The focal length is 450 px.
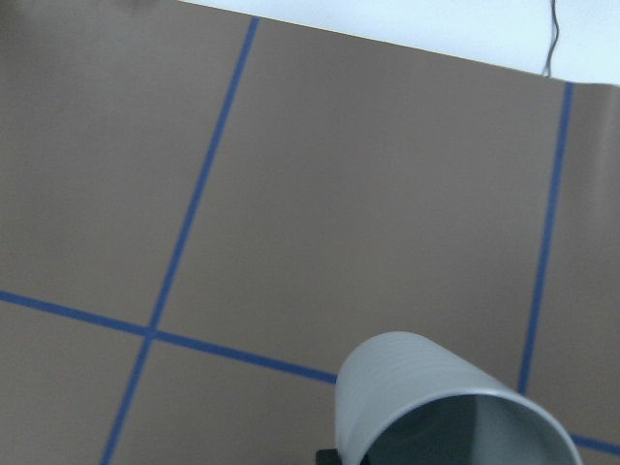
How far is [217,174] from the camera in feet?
1.679

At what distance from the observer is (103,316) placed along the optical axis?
468mm

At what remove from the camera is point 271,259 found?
0.492m

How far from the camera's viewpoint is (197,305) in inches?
18.75

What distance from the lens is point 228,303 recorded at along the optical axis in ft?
1.570

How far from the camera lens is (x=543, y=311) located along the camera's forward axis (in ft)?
1.624

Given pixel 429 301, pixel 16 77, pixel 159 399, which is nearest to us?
pixel 159 399

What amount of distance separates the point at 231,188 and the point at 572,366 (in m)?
0.419

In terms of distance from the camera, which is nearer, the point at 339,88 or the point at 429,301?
the point at 429,301

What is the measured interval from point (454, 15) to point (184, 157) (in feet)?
1.598

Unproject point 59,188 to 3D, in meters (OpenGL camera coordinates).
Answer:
(-0.277, 0.052, -0.497)

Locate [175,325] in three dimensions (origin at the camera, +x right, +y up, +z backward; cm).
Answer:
(-14.1, -9.4, -47.0)

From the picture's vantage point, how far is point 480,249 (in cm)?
50.8

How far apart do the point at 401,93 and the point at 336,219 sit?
0.179 metres

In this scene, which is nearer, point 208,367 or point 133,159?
point 208,367

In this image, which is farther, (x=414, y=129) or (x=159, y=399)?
(x=414, y=129)

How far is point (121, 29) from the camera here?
54.8cm

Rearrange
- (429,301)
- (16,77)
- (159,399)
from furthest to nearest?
(16,77), (429,301), (159,399)

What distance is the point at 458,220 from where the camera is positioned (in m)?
0.515

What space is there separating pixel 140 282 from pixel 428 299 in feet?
1.016

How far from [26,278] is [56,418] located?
0.147 metres

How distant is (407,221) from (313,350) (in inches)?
6.99

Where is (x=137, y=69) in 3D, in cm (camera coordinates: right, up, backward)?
(-20.7, 19.8, -53.7)
